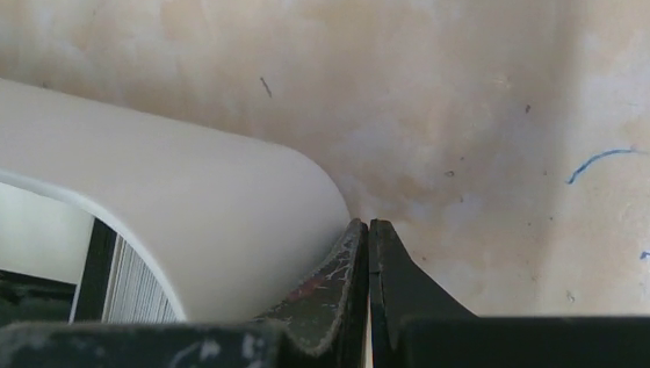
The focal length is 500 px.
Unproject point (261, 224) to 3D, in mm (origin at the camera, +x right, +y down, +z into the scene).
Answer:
(-14, 9, 119)

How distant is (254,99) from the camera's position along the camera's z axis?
17.0cm

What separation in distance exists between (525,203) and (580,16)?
0.170 feet

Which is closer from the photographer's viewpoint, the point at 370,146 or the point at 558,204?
the point at 558,204

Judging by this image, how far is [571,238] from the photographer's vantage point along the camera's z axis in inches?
5.19

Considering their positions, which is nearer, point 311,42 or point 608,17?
point 608,17

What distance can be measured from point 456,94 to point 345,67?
0.036 metres

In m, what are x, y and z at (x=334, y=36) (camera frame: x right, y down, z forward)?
(0.003, -0.045, 0.152)

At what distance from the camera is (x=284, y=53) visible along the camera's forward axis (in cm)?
16.2

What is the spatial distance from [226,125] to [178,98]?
0.89 inches

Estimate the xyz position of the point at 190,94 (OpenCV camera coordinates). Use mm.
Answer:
(-47, -32, 183)

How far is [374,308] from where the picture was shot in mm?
84

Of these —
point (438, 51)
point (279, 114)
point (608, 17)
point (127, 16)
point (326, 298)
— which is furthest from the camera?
point (127, 16)

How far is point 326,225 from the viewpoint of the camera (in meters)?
0.143

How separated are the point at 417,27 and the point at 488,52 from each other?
22 mm

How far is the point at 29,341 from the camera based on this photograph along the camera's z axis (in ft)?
0.119

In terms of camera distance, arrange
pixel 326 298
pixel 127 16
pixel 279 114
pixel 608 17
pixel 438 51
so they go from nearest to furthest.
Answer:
pixel 326 298 → pixel 608 17 → pixel 438 51 → pixel 279 114 → pixel 127 16

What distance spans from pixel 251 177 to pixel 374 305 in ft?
0.188

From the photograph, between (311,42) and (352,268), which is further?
(311,42)

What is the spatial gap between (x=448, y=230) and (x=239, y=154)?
0.064 m

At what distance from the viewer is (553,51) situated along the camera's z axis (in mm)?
124

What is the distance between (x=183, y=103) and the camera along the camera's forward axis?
18.5 cm

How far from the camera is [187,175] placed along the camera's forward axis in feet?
0.390
